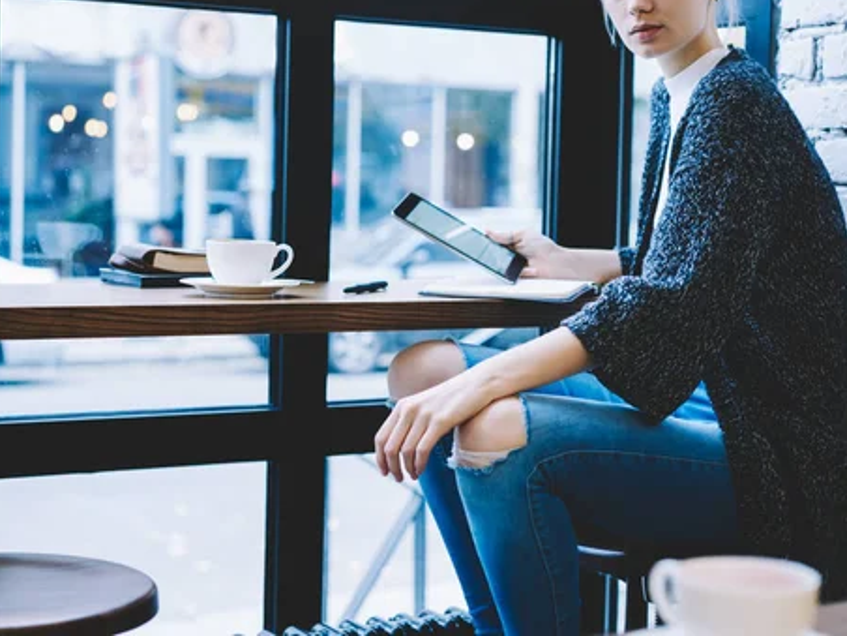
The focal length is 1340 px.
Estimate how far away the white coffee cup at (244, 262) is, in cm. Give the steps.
Edge pixels: (205, 256), (293, 259)
True size ≈ 11.2 cm
Size in the image = √((293 - 205)² + (259 - 256)²) = 88 px
Distance from the camera = focal length · true size / size in the image = 1340 · 11.2 / 88 = 170.5 cm
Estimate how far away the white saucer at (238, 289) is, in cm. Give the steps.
Edge pixels: (180, 280), (312, 282)
True size ≈ 16.7 cm
Size in the image = √((312 - 180)² + (282 - 280)²) = 132 px
Distance from the camera = focal length · true size / size in the image = 1340 · 16.7 / 132 = 169.5 cm
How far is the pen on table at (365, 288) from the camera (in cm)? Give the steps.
Edge pixels: (343, 291), (388, 285)
True size ≈ 6.3 cm
Size in the image = √((388 - 343)² + (291 - 285)²) = 45 px
Distance from the camera = focal length · true size / size in the image = 1340 · 6.3 / 45 = 187.6 cm
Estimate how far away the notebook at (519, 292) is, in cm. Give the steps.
Edge pixels: (418, 291), (596, 291)
True size ≈ 24.3 cm
Size in the image = 596 - 418 = 178 px
Distance from the camera = focal length · true size / size in the image = 1340 · 24.3 / 178 = 182.9 cm
